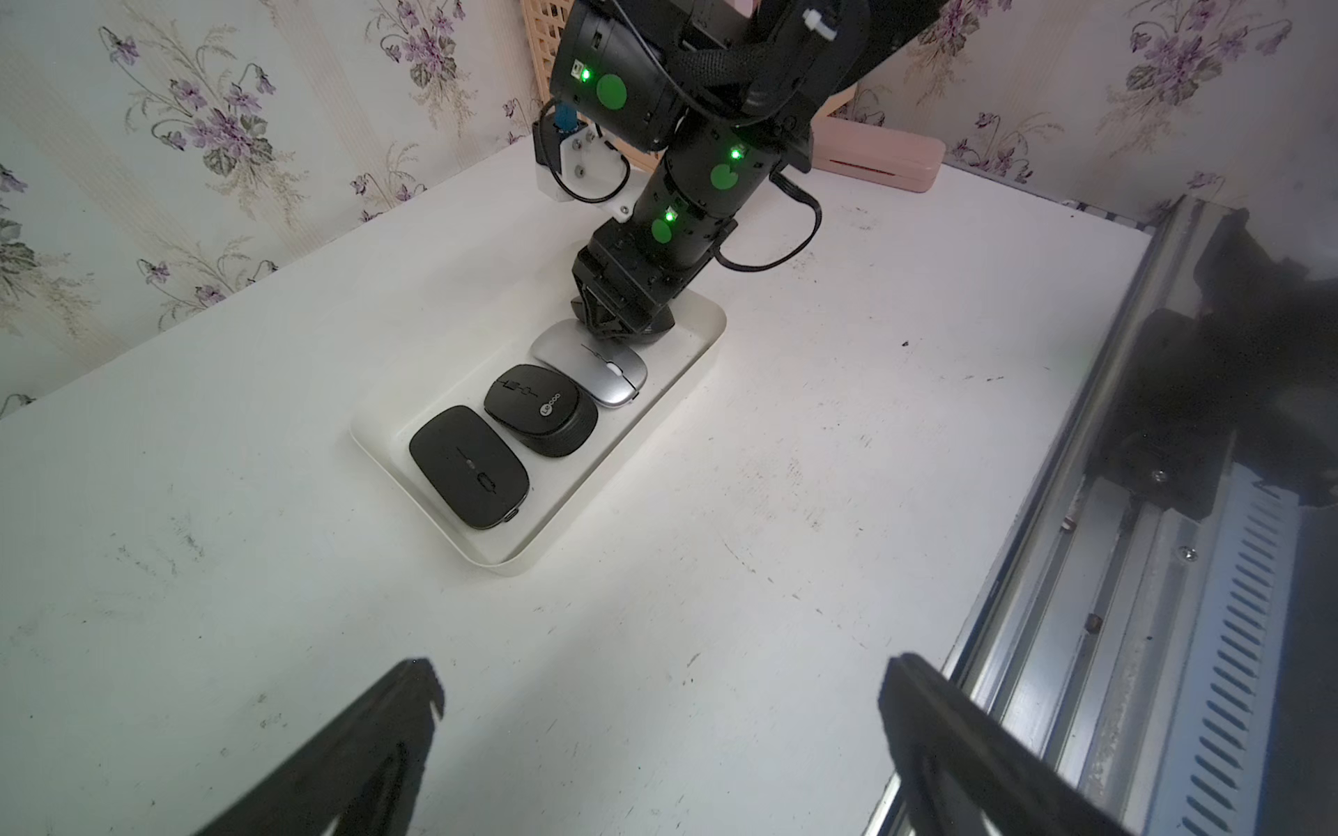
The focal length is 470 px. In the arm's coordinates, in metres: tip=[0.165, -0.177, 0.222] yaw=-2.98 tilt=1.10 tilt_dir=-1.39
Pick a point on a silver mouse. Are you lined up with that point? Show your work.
Silver mouse: at (601, 364)
Going straight down, the gripper lands at: (675, 743)
Error right in the picture ≈ -0.061 m
Error up in the picture ≈ 0.263 m
Picture right, in the arm's axes = (cos(yaw), sin(yaw)) = (cos(-2.98), sin(-2.98)) = (-0.987, -0.161)
Picture up, in the arm's axes = (-sin(yaw), cos(yaw)) = (0.161, -0.987)
Move = error right × picture right + error up × picture up = -0.061 × (-0.987, -0.161) + 0.263 × (0.161, -0.987) = (0.103, -0.250) m
New position = tip + move = (0.165, -0.177) + (0.103, -0.250) = (0.268, -0.427) m
Distance to move = √(0.103² + (-0.250)²) = 0.270 m
Lined up (within 0.02 m)? 0.270 ≥ 0.02, so no
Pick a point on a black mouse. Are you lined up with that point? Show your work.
Black mouse: at (536, 402)
Going straight down, the gripper lands at: (675, 743)
Error right in the picture ≈ -0.106 m
Error up in the picture ≈ 0.210 m
Picture right, in the arm's axes = (cos(yaw), sin(yaw)) = (cos(-2.98), sin(-2.98)) = (-0.987, -0.161)
Picture up, in the arm's axes = (-sin(yaw), cos(yaw)) = (0.161, -0.987)
Move = error right × picture right + error up × picture up = -0.106 × (-0.987, -0.161) + 0.210 × (0.161, -0.987) = (0.138, -0.190) m
New position = tip + move = (0.165, -0.177) + (0.138, -0.190) = (0.303, -0.367) m
Distance to move = √(0.138² + (-0.190)²) = 0.235 m
Lined up (within 0.02 m)? 0.235 ≥ 0.02, so no
